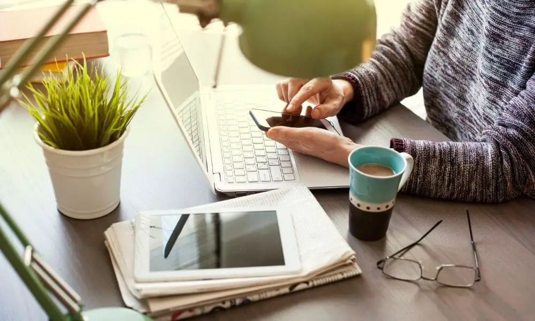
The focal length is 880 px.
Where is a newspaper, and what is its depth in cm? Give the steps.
Pixel: (197, 292)
Edge pixels: (120, 282), (340, 235)
Size in the image = √((340 - 120)² + (282 - 235)²) = 225 px
Physical size ≈ 31.0 cm
Depth = focal length × physical size / size in the image = 880 × 31.0 / 225 = 121.2 cm
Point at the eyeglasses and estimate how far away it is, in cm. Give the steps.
Pixel: (442, 270)
Edge pixels: (377, 264), (479, 267)
Size in the image = √((479 - 377)² + (267 - 264)²) = 102 px
Physical size ≈ 14.2 cm
Depth = focal length × physical size / size in the image = 880 × 14.2 / 102 = 122.5 cm
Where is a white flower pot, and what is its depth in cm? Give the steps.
Pixel: (85, 178)
Edge pixels: (33, 136), (119, 199)
Size in the image = √((119 - 33)² + (199 - 136)²) = 107 px
Physical size ≈ 15.3 cm
Depth = focal length × physical size / size in the image = 880 × 15.3 / 107 = 125.8 cm
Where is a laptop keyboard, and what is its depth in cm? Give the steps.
Pixel: (242, 144)
Edge pixels: (189, 103), (295, 180)
Size in the image = √((295 - 189)² + (180 - 103)²) = 131 px
Physical size ≈ 21.8 cm
Depth = focal length × physical size / size in the image = 880 × 21.8 / 131 = 146.4 cm
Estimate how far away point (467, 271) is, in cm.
122.6
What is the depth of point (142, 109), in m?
1.572
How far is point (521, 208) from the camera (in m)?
1.360
